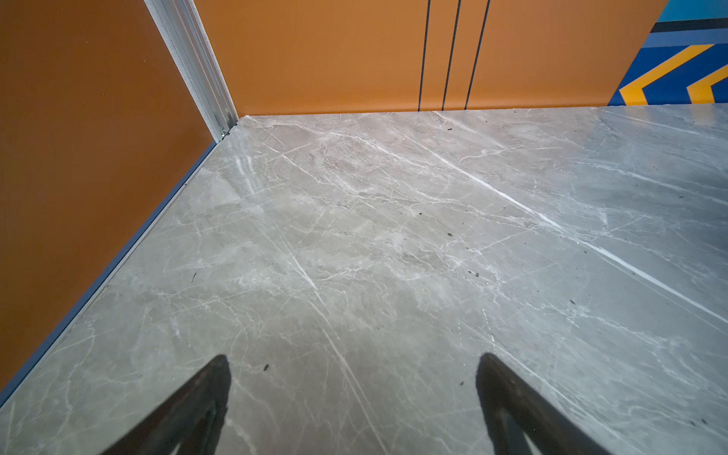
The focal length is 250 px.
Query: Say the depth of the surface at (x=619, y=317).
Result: 171 mm
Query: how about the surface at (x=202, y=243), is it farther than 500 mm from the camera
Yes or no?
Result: no
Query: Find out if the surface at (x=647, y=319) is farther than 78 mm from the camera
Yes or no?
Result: yes
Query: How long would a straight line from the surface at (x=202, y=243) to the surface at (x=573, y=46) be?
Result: 514 mm
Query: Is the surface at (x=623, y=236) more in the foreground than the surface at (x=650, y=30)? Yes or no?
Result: yes
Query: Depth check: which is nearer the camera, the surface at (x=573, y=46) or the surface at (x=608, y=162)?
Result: the surface at (x=608, y=162)
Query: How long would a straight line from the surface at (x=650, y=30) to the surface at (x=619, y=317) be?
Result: 380 mm
